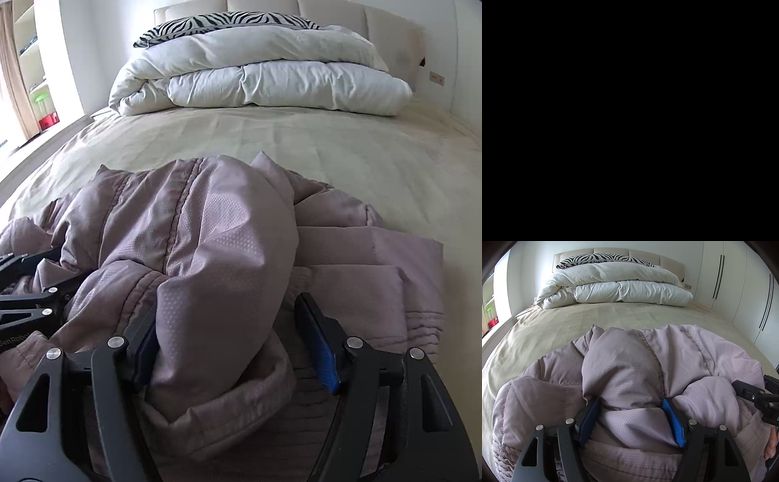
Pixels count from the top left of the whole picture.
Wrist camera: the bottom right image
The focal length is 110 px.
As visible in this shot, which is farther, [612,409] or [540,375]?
[540,375]

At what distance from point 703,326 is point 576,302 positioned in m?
0.663

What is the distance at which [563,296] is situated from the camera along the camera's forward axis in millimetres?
425

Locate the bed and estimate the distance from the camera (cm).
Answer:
(612, 315), 35.7 cm

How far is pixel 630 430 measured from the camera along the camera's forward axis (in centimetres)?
7.8

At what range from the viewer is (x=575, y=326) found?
0.281m

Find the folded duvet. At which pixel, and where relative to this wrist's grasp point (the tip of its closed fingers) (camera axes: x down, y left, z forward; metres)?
(616, 287), offset (-0.450, 0.076, 0.333)

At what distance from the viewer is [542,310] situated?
16.70 inches

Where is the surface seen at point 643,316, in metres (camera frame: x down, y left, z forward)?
(-0.196, -0.045, 0.385)

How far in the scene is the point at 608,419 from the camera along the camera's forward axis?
0.296 ft

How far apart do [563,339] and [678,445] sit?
290mm

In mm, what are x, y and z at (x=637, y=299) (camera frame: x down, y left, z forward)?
(-378, -37, 534)

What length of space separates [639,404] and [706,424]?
6.8cm

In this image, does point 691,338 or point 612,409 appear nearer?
point 612,409

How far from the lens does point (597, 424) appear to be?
0.089 meters

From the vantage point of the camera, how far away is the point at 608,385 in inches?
4.12

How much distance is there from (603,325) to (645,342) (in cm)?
20.6

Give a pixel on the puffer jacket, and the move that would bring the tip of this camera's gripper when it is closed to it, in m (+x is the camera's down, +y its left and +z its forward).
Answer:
(630, 371), offset (-0.033, 0.000, -0.029)

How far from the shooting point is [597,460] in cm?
6.0

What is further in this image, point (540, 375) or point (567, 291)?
point (567, 291)
